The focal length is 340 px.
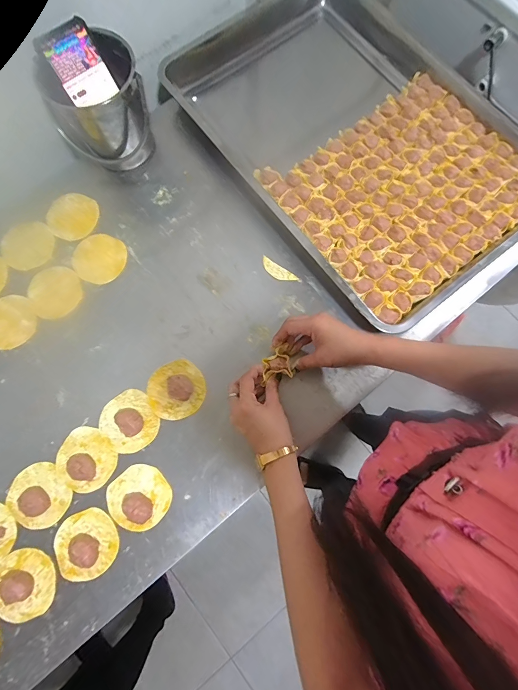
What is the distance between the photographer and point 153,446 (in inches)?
18.59

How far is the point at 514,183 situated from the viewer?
0.51 m

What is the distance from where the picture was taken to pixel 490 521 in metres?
0.20

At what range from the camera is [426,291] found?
0.48m

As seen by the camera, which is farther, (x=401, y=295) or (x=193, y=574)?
(x=193, y=574)

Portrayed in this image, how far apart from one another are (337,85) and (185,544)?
836mm

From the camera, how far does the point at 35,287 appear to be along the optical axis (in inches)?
20.42

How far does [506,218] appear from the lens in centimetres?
50.7

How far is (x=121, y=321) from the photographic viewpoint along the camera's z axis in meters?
0.51

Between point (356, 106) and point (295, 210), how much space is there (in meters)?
0.32

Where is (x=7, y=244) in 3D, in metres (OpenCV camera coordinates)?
(-0.397, -0.159, 0.533)

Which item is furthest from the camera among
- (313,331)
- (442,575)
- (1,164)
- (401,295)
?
(1,164)

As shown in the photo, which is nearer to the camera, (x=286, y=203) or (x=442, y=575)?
(x=442, y=575)

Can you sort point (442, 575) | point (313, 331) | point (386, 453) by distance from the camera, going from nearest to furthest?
point (442, 575) → point (386, 453) → point (313, 331)

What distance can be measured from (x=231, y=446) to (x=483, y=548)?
13.03 inches

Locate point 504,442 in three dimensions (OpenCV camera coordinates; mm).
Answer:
(164, 65, 226)

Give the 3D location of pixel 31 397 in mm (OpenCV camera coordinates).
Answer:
(-329, 76, 488)

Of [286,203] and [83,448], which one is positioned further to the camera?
[286,203]

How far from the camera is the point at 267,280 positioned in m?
0.53

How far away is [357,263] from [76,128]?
1.479ft

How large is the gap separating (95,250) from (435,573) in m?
0.57

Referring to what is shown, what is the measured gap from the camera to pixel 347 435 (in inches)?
47.93

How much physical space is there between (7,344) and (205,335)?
293mm
